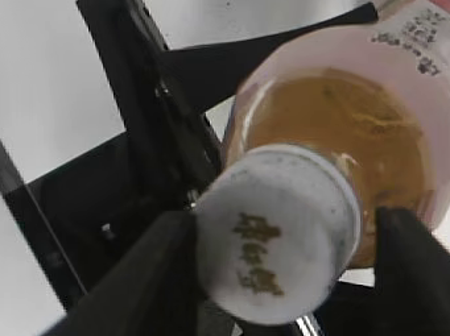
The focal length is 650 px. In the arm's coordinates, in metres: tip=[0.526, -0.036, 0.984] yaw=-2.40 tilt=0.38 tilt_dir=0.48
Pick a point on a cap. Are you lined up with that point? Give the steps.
Cap: pixel (277, 251)
Going straight down, the gripper lands at: (285, 259)
Gap right in the image ~ 0.003 m
Gap up in the image ~ 0.009 m
Image right, in the arm's axes = (cos(yaw), sin(yaw)) = (cos(-2.40), sin(-2.40)) = (-0.737, -0.675)
Image up, in the arm's axes = (-sin(yaw), cos(yaw)) = (0.675, -0.737)
Move = gap right * image right + gap up * image up = 0.003 * (-0.737, -0.675) + 0.009 * (0.675, -0.737) = (0.004, -0.009) m
Goal = tip + move = (0.526, -0.036) + (0.004, -0.009) = (0.530, -0.045) m
Length of the move = sqrt(0.004**2 + (-0.009)**2) = 0.010 m
Lined up (within 0.02 m)? 0.010 < 0.02, so yes
